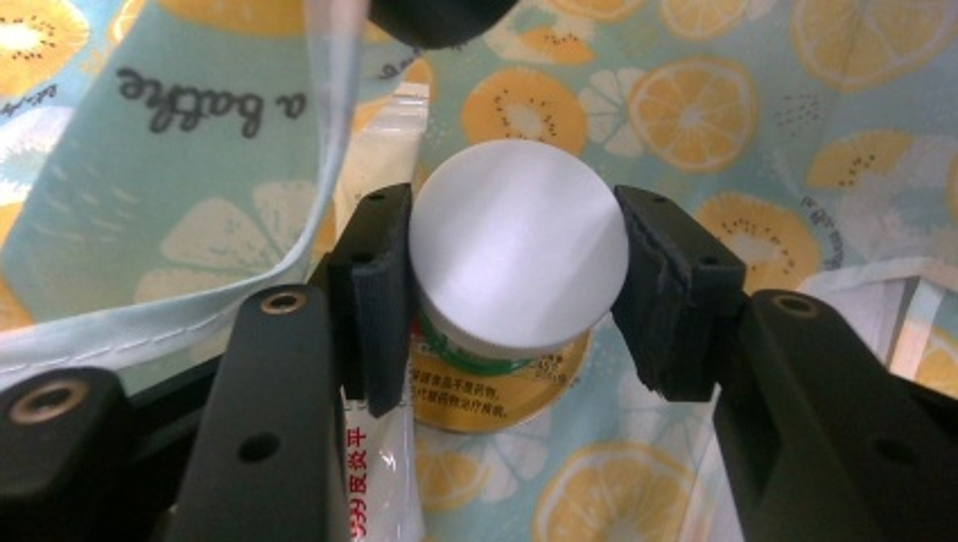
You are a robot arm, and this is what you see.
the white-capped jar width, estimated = 3.7 cm
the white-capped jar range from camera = 8.1 cm
